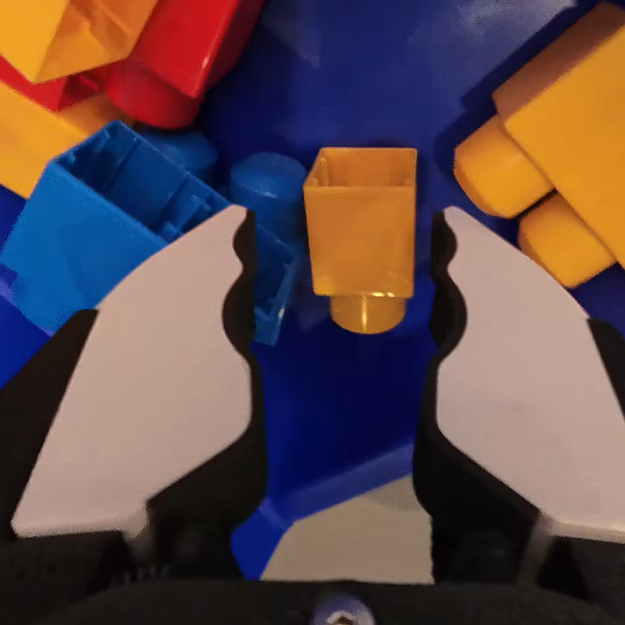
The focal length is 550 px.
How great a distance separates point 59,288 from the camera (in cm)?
14.5

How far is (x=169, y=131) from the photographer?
16.1 cm

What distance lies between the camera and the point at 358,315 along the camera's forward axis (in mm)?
160

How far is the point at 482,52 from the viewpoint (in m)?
0.149

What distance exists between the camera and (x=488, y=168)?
0.142 meters

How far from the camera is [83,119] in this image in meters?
0.159

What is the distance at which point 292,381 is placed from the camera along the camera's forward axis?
9.35 inches

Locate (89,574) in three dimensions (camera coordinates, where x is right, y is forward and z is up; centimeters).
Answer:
(-2.3, 6.2, -2.6)

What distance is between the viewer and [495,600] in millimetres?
54

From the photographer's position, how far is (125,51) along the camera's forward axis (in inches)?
5.22
